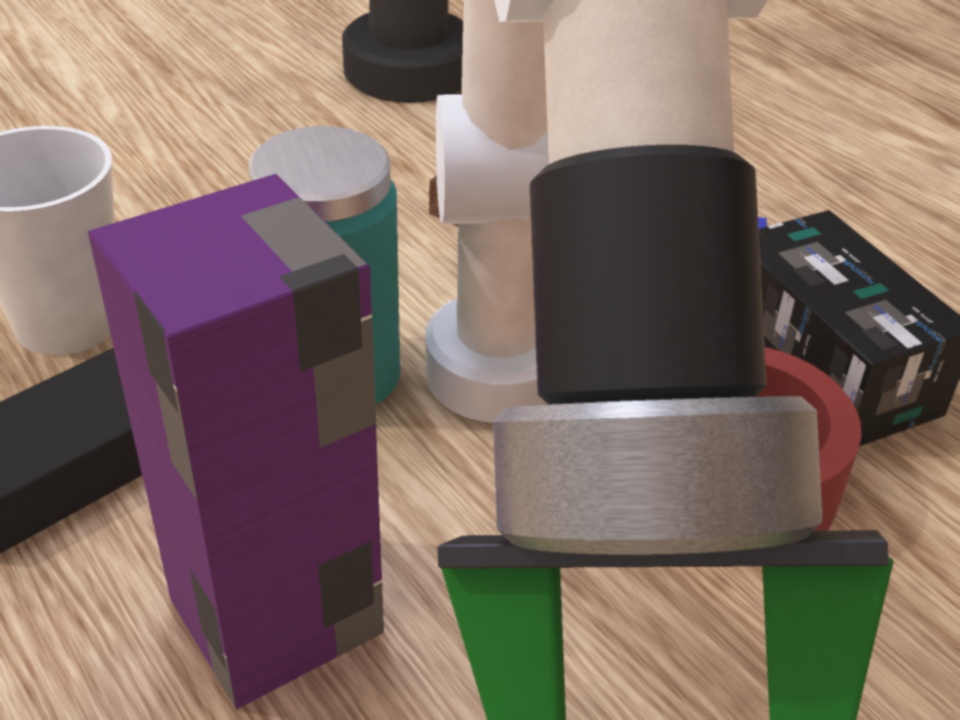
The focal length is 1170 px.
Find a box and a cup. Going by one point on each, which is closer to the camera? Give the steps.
Box: at (252, 424), depth: about 40.1 cm
Cup: at (53, 236), depth: about 59.9 cm
Depths: 40.1 < 59.9
Answer: box
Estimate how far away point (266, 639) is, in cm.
47.3
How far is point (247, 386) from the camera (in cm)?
38.9
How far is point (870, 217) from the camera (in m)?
0.790
